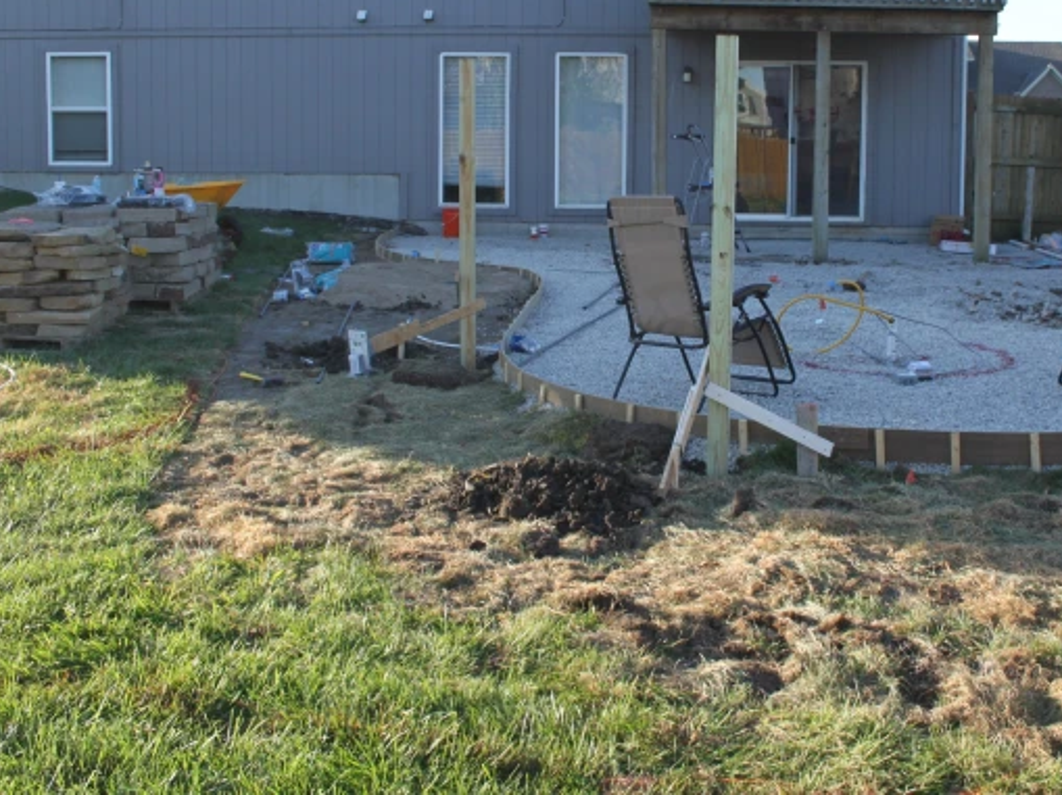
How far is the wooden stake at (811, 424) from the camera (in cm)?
590.2
